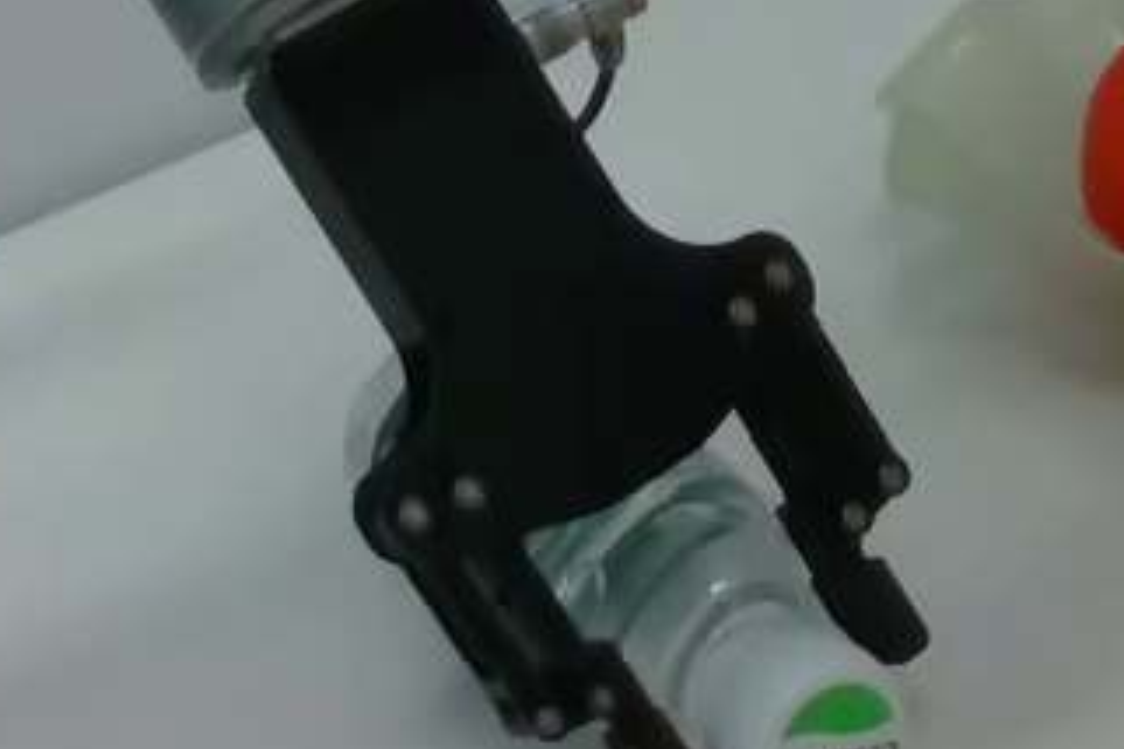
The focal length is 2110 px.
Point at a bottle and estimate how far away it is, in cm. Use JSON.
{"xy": [688, 575], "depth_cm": 38.0}
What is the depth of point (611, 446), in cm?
35.3
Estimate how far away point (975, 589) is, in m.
0.440
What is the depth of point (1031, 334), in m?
0.536
